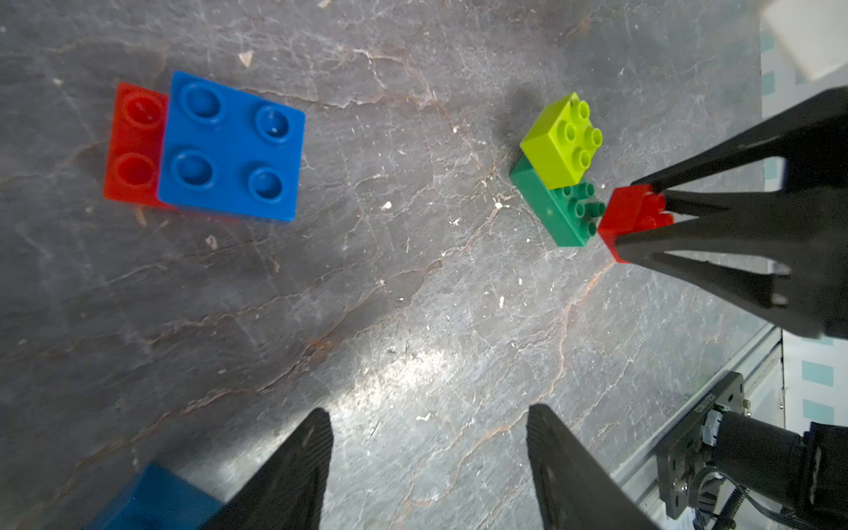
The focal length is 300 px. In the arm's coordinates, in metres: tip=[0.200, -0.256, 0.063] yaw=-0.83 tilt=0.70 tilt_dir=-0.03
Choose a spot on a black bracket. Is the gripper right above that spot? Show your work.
Black bracket: at (704, 411)
Going straight down, the gripper lands at: (371, 373)
Gap right in the picture ≈ 0.366 m
Gap up in the picture ≈ -0.103 m
Picture right, in the arm's axes = (cos(yaw), sin(yaw)) = (cos(-0.83), sin(-0.83)) = (0.675, -0.738)
Picture up, in the arm's axes = (-sin(yaw), cos(yaw)) = (0.738, 0.675)
Move = gap right × picture right + gap up × picture up = 0.366 × (0.675, -0.738) + (-0.103) × (0.738, 0.675) = (0.171, -0.340) m
Target = tip + move = (0.200, -0.256) + (0.171, -0.340) = (0.371, -0.596) m
Distance to move = √(0.171² + (-0.340)²) = 0.381 m
Lined up (within 0.02 m)? 0.381 ≥ 0.02, so no
